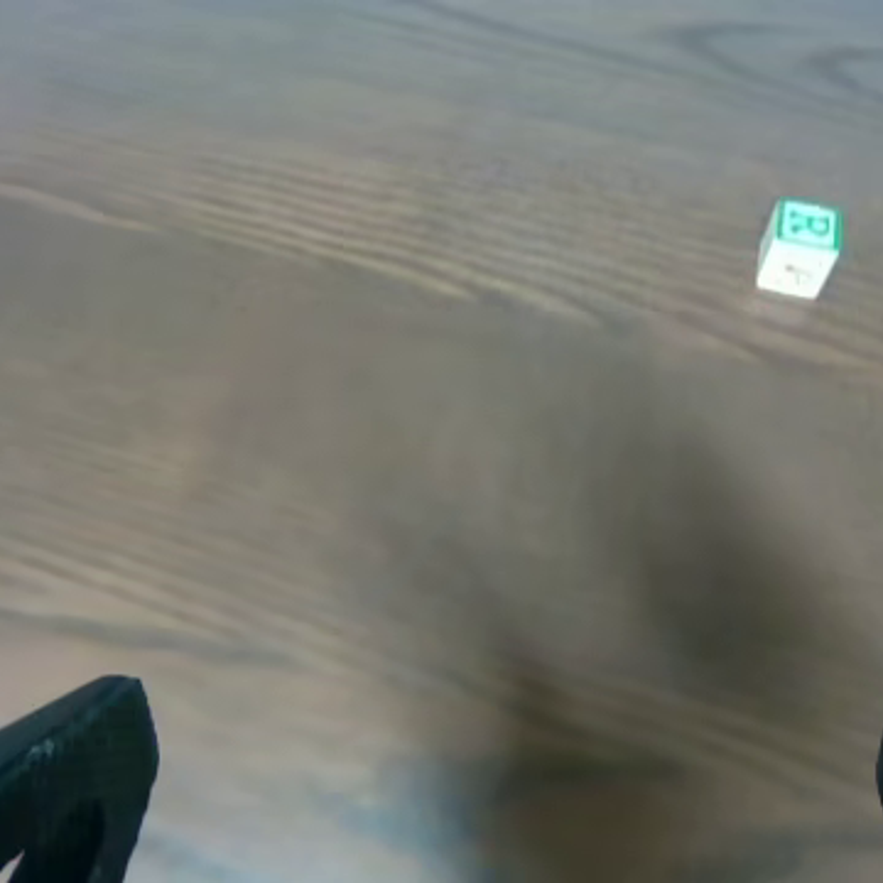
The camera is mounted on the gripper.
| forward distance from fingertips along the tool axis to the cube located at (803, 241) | 12 inches. |
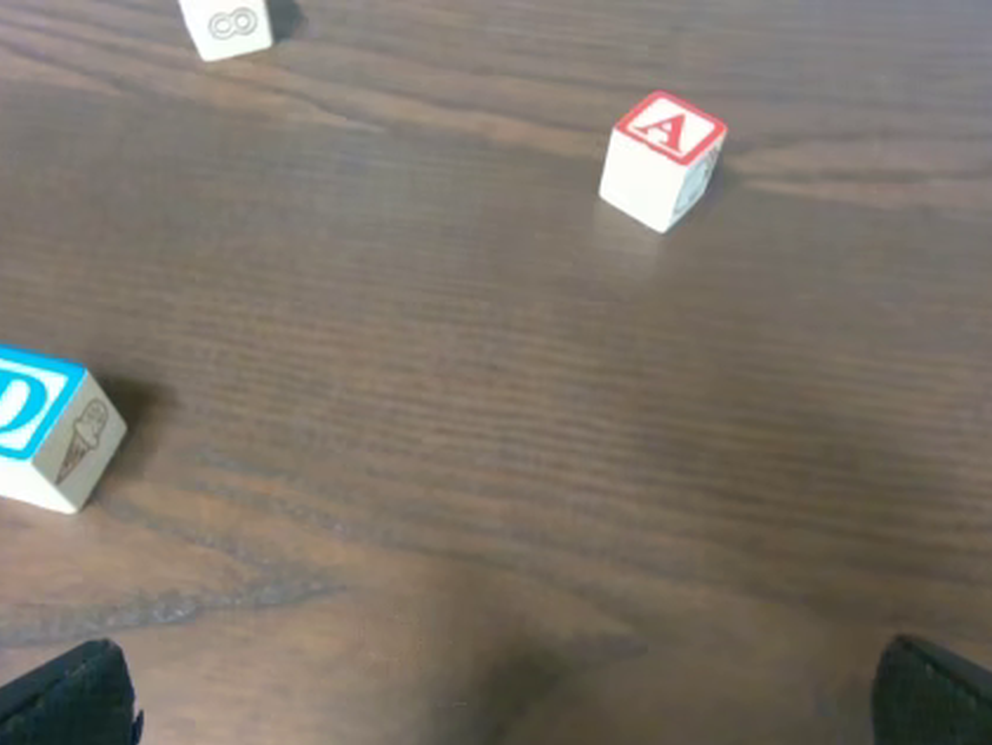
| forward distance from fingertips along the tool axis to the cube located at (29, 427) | 4 inches. |
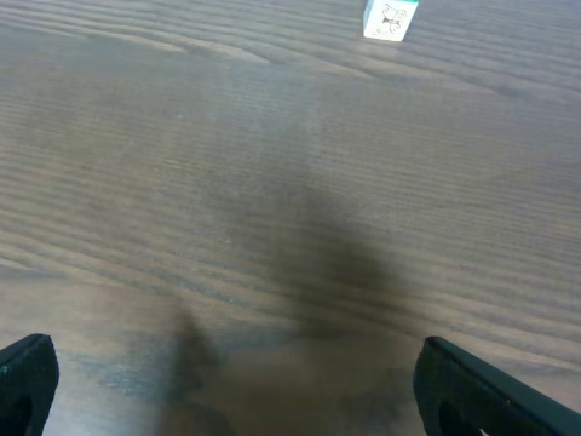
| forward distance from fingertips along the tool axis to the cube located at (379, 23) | 10 inches. |
